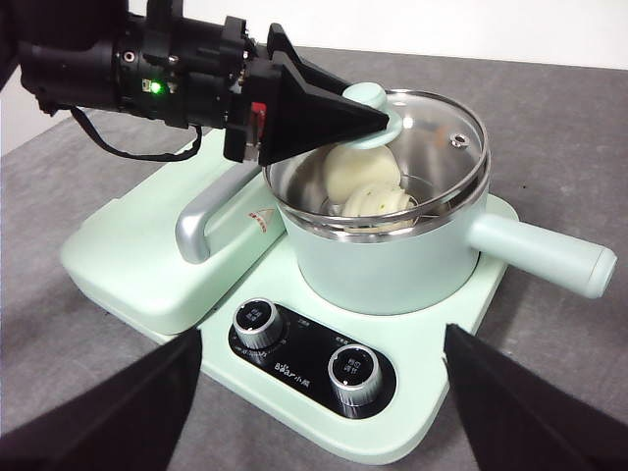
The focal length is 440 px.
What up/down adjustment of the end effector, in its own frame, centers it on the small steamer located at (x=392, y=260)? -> 4.8 centimetres down
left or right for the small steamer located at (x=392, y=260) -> right
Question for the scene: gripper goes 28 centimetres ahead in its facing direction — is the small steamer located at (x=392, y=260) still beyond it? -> no
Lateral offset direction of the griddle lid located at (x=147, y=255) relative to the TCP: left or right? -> left
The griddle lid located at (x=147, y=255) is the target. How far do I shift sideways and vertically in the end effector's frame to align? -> 14.7 centimetres left; 8.0 centimetres down
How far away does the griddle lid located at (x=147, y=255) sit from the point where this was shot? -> roughly 37.3 centimetres
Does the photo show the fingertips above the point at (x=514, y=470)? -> yes
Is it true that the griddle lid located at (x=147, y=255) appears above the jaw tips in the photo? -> yes
